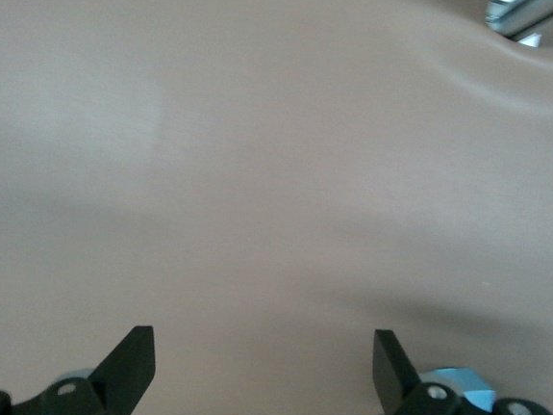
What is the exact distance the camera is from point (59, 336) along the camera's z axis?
49.9 centimetres

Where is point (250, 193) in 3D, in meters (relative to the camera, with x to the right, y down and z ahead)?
(-0.034, -0.019, 0.491)

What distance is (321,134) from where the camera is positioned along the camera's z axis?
1.597ft

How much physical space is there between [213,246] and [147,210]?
0.320ft

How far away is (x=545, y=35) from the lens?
0.478 metres

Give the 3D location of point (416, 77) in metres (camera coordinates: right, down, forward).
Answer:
(0.184, -0.170, 0.482)

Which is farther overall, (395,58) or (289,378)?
(289,378)

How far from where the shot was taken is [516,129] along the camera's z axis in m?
0.488

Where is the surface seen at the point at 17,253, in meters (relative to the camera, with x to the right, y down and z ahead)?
(-0.336, 0.060, 0.489)

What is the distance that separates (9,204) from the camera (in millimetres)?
484

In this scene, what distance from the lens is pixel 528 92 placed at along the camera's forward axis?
0.485 metres

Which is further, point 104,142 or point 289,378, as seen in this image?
point 289,378

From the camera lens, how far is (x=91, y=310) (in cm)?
49.8

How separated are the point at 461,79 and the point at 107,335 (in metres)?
0.581

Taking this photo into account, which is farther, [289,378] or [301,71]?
[289,378]

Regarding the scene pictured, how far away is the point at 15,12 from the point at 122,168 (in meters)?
0.226

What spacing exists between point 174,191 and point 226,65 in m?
0.174

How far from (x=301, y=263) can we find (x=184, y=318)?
17.4 centimetres

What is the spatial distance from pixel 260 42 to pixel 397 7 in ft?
0.603

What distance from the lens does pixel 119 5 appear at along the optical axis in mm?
468

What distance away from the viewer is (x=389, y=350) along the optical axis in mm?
130
